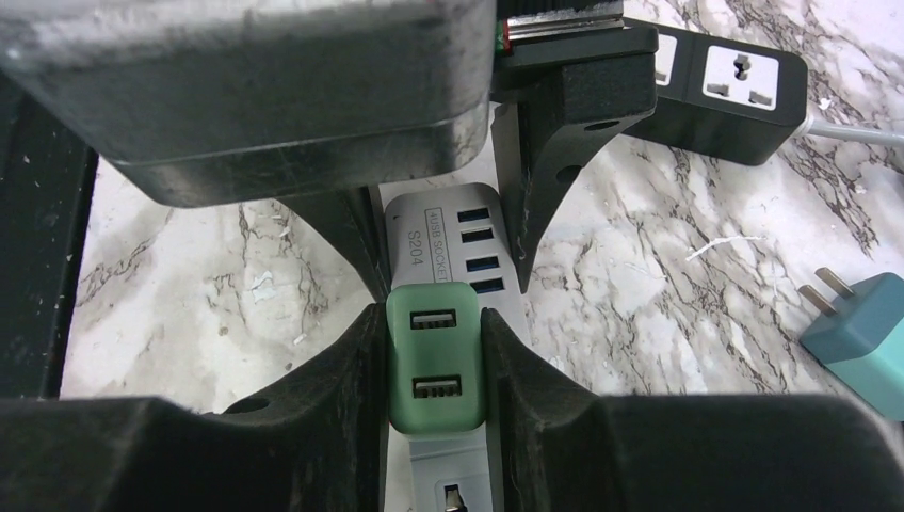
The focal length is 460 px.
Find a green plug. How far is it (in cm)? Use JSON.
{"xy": [437, 405], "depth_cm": 11.8}
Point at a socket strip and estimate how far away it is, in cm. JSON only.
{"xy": [447, 239], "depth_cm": 18.5}
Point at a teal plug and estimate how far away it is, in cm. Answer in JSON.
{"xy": [852, 338], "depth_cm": 17.9}
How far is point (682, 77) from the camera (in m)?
0.22
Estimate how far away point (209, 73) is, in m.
0.04
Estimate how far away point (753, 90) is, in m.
0.22
